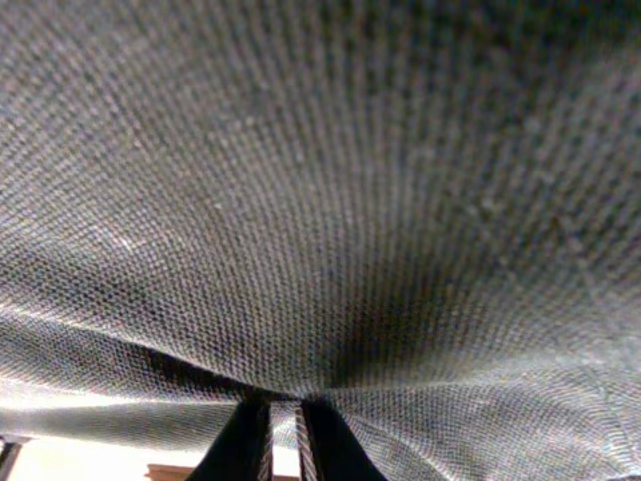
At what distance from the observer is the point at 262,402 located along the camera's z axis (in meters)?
0.079

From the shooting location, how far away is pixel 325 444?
0.210 ft

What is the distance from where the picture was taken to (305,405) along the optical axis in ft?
0.257

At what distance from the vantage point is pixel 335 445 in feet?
0.208
